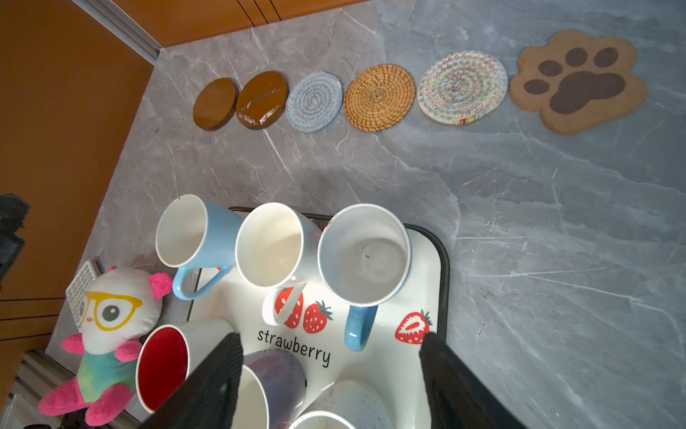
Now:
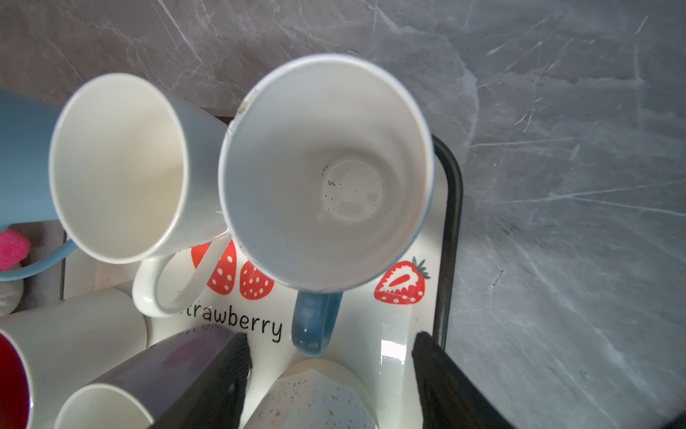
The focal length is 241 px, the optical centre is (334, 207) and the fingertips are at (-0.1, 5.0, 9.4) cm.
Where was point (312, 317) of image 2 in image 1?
[356, 327]
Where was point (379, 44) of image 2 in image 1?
[398, 176]
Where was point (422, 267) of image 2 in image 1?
[427, 316]
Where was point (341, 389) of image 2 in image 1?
[370, 394]
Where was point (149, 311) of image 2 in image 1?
[270, 320]
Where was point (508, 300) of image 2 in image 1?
[490, 347]
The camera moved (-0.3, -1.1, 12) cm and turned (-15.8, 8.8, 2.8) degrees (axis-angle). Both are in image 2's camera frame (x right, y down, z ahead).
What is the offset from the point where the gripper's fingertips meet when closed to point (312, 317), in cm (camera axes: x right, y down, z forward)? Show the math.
Same point in image 1: (356, 327)
Lens distortion: small, but non-square pixels can throw off triangulation
Depth by eye ≈ 10.6 cm
Right of the camera ≈ -1.0 cm
Down from the camera ≈ 4.5 cm
From the fingertips = (right, down, depth) - fingertips = (-1.0, 4.5, 10.6) - (-0.1, 5.0, 9.4) = (-0.9, -0.5, 1.2) cm
If I closed now, would that point be between the fingertips? maybe
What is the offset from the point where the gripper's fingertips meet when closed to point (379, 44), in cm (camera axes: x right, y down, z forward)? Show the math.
Same point in image 1: (398, 176)
Lens distortion: small, but non-square pixels can throw off triangulation
Depth by eye ≈ 19.0 cm
Right of the camera ≈ 3.5 cm
Down from the camera ≈ -12.0 cm
From the fingertips = (right, down, depth) - fingertips = (3.5, -12.0, 19.0) - (-0.1, 5.0, 9.4) = (3.6, -17.0, 9.6) cm
If I closed now, would that point be between the fingertips? no
